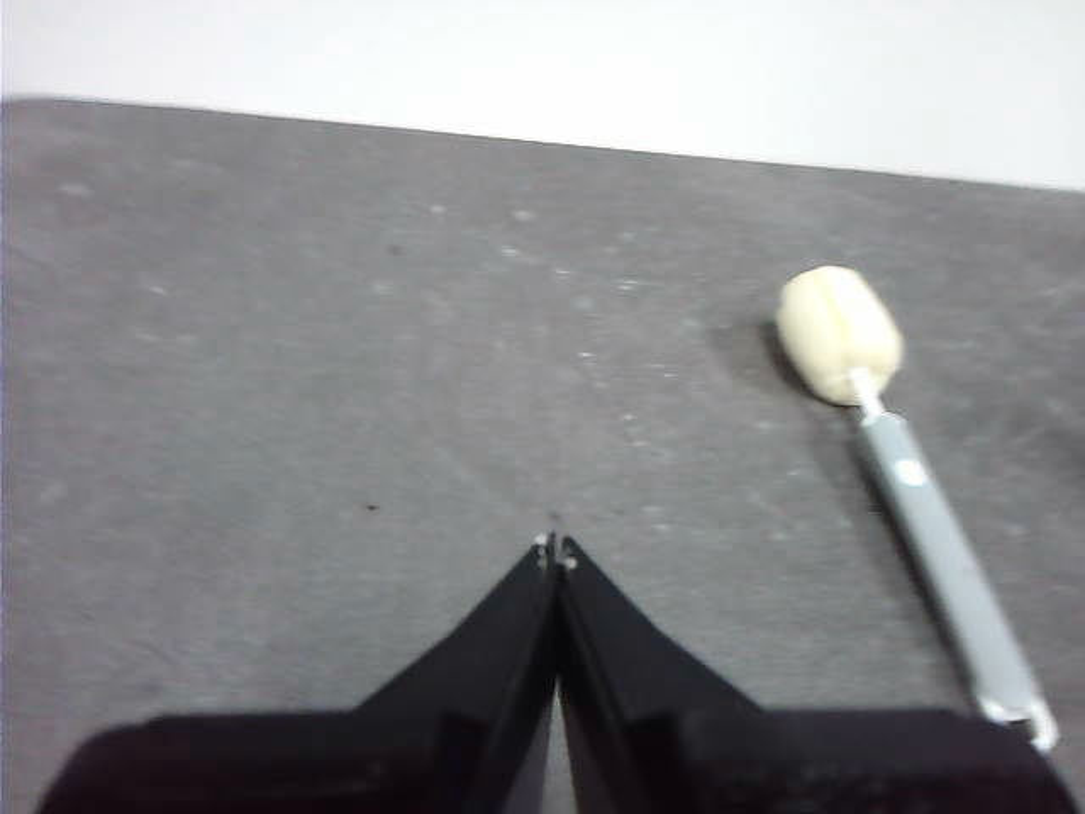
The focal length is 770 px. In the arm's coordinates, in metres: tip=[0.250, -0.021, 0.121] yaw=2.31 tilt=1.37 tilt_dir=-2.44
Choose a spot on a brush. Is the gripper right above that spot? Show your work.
Brush: at (916, 509)
Where the gripper would land: below the image
Gap right in the image ≈ 0.166 m
Gap up in the image ≈ 0.153 m
Image right, in the arm's axes = (cos(yaw), sin(yaw)) = (cos(2.31), sin(2.31)) = (-0.674, 0.739)
Image up, in the arm's axes = (-sin(yaw), cos(yaw)) = (-0.739, -0.674)
Move = gap right * image right + gap up * image up = 0.166 * (-0.674, 0.739) + 0.153 * (-0.739, -0.674) = (-0.225, 0.020) m
Target = tip + move = (0.250, -0.021) + (-0.225, 0.020) = (0.025, -0.001) m
Distance to move = sqrt((-0.225)^2 + 0.020^2) = 0.226 m
Lined up (within 0.02 m)? 0.226 >= 0.02, so no
